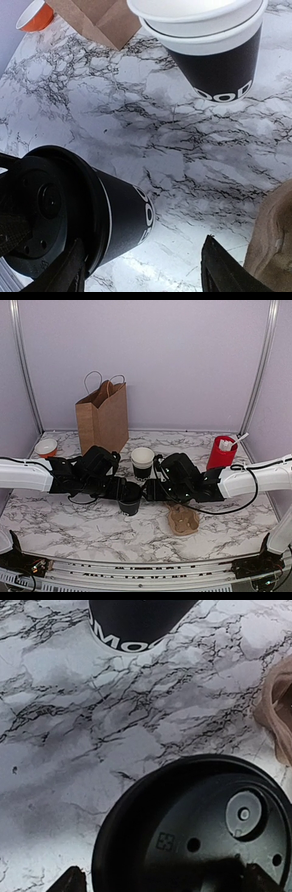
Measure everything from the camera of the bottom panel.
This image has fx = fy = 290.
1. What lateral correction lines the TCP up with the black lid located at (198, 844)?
Right 11 mm.
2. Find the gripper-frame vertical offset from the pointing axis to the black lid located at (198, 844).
Up 17 mm.
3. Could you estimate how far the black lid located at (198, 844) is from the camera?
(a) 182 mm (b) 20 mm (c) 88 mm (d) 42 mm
c
